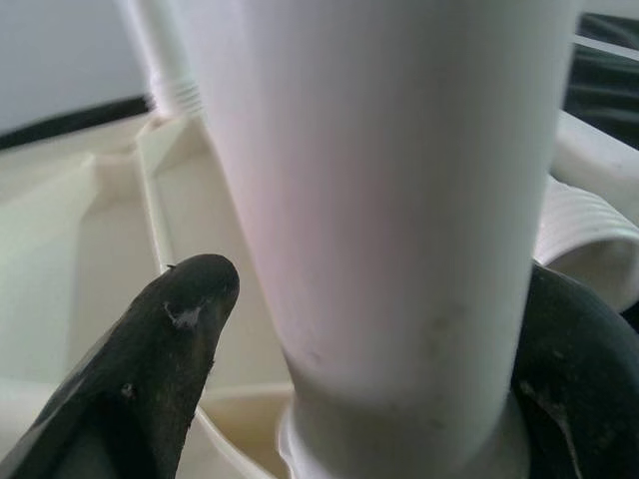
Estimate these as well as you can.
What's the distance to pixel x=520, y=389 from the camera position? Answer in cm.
I'd say 6.1 cm.
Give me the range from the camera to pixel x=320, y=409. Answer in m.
I'd say 0.065 m.
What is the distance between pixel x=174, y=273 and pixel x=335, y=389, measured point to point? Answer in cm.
Estimated: 4.1 cm.
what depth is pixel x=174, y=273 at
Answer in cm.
It's 8.2 cm away.
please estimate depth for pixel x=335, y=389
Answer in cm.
Depth: 6.0 cm.
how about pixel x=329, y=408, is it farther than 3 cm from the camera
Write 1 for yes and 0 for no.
1
